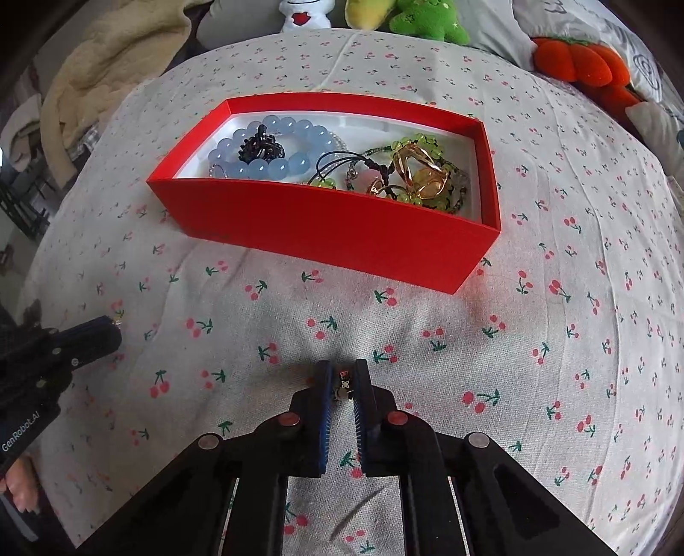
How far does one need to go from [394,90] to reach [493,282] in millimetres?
229

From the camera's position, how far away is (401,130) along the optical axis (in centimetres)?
13.0

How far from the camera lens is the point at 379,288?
0.131 meters

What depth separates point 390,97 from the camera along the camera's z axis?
195 millimetres

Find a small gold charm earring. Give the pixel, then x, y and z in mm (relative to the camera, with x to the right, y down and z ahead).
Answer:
[343,383], at (0, 36, 112)

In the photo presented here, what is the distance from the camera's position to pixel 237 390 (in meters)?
0.115

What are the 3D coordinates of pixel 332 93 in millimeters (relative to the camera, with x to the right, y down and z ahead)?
(-6, -127, 125)

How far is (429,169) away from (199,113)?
288 millimetres

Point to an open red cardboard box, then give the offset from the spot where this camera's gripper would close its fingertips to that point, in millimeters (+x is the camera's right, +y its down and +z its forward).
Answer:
(325, 223), offset (-9, -69, -22)

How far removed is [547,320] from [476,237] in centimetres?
7.8

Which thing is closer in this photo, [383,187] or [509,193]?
[383,187]

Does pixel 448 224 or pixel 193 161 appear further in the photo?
pixel 193 161

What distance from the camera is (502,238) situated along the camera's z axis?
14.1 cm

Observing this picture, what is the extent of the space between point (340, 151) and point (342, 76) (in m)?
0.215

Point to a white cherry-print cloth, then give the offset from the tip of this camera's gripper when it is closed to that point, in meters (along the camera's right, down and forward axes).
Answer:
(535, 351), offset (0.099, -0.010, -0.020)

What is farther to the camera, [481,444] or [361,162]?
[361,162]

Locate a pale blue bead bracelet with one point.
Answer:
(265,149)

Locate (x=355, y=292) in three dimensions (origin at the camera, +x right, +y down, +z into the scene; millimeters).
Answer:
(6, -4, 131)

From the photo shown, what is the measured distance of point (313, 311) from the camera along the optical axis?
0.128 metres

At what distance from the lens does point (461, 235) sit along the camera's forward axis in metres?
0.089

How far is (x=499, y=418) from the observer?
99 mm
